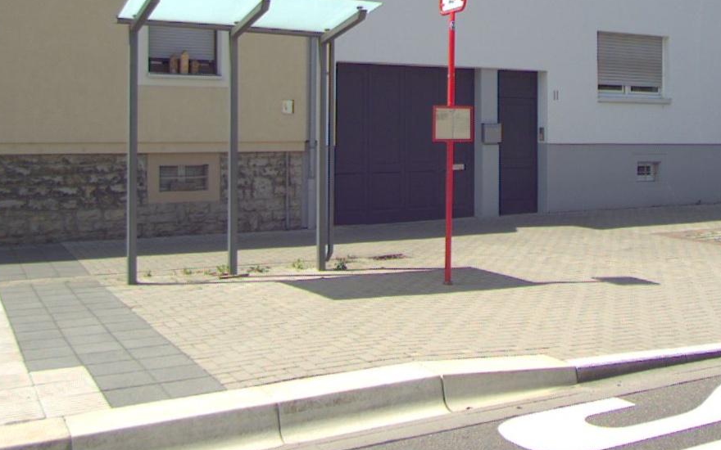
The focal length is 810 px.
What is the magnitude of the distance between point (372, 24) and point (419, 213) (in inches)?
126

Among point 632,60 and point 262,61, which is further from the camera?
point 632,60

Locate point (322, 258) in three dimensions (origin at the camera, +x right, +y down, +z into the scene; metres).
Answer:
(-0.41, 0.35, 9.02)

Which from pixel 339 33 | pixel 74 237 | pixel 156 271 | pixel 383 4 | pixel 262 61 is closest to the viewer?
pixel 339 33

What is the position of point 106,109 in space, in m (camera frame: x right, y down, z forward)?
(-3.41, -1.52, 10.98)

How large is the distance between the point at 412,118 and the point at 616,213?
4403 mm

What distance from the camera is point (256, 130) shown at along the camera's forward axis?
12.0 m

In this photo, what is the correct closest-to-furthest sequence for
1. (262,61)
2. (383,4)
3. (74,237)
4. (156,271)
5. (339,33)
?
1. (339,33)
2. (156,271)
3. (74,237)
4. (262,61)
5. (383,4)

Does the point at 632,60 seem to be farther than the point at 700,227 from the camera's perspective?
Yes

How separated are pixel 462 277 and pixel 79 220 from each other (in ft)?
17.7

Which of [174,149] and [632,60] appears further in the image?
[632,60]

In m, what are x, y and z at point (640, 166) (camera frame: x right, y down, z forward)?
(5.61, -1.12, 15.90)

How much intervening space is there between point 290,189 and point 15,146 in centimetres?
384

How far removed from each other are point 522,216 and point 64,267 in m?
8.04

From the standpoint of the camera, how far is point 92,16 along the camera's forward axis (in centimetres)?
1076

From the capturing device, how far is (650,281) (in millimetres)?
8605

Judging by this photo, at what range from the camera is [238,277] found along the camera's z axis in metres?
8.95

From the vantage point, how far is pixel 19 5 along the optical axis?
10358mm

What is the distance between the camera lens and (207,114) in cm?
1159

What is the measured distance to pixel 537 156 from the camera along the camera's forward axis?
14677mm

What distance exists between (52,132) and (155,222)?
1.80 metres

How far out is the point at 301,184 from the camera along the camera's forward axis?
12464mm

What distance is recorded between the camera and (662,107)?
15866 mm
